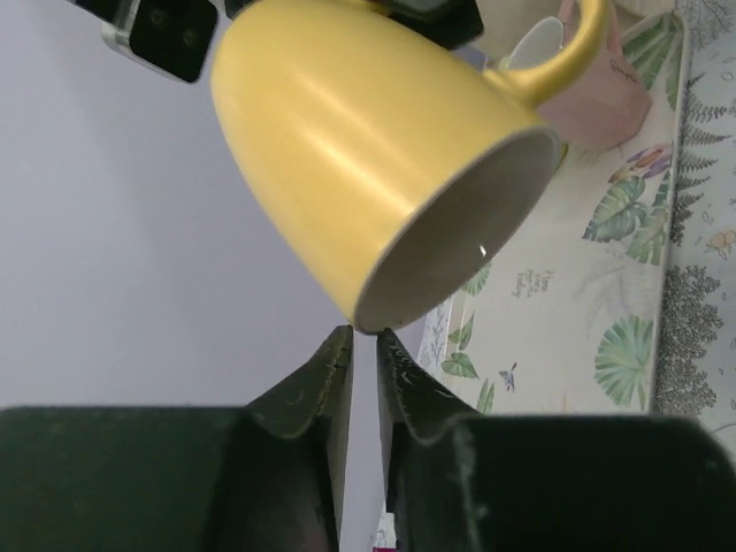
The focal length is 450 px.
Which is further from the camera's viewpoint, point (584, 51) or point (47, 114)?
point (47, 114)

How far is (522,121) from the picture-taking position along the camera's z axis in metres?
0.108

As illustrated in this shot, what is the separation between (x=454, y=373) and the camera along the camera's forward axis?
589 mm

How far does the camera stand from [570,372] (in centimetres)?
40.1

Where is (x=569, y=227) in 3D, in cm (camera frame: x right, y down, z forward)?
(19.9, -5.3, 44.4)

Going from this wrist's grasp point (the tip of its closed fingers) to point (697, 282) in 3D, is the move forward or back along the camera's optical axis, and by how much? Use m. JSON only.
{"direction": "forward", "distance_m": 0.169}

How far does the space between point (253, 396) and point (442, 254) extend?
1.832ft

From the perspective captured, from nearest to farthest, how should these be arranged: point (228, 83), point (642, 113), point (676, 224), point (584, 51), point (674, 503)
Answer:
point (674, 503)
point (584, 51)
point (228, 83)
point (676, 224)
point (642, 113)

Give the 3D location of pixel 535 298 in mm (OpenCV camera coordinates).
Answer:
(173, 19, 468)

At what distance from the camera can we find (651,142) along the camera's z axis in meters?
0.376

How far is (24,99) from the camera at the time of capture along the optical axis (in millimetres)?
553

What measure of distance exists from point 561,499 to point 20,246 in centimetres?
69.7

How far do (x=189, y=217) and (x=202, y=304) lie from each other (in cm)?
12.1

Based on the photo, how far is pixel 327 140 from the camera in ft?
0.379

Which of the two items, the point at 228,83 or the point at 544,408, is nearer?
the point at 228,83

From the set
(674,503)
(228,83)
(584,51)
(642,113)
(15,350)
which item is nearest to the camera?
(674,503)

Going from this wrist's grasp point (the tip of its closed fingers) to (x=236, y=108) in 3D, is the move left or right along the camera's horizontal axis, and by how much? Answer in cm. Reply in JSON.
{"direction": "left", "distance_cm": 3.9}

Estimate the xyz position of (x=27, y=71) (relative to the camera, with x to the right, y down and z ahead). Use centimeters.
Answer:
(-42.6, -25.9, 55.3)

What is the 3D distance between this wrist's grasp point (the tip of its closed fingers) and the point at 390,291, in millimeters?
18

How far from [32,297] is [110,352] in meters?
0.116

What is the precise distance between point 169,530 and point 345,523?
77.2 centimetres

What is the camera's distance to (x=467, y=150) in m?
0.102

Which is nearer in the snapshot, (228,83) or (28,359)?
(228,83)

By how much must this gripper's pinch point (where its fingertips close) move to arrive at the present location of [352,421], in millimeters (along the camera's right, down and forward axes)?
(-25, 202, 553)

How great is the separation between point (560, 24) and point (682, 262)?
0.207 meters

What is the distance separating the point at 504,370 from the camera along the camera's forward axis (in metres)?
0.490

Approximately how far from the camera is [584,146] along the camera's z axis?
0.447 meters
